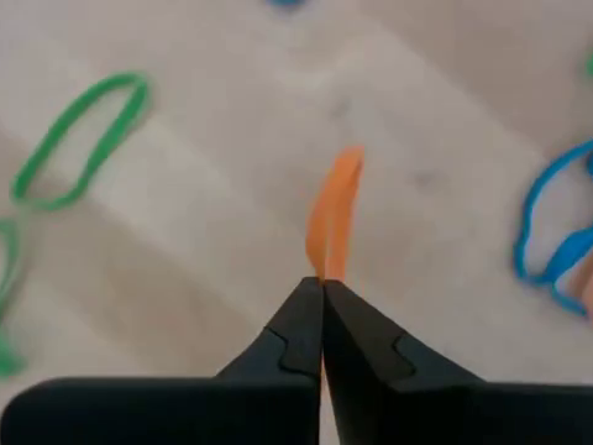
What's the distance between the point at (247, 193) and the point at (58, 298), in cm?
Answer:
10.0 centimeters
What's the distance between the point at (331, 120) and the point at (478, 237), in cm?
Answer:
8.4 centimeters
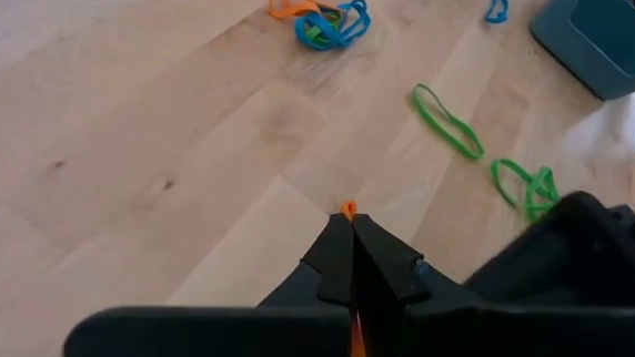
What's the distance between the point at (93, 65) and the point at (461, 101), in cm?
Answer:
28.0 centimeters
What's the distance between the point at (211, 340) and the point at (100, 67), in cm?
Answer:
21.6 centimeters
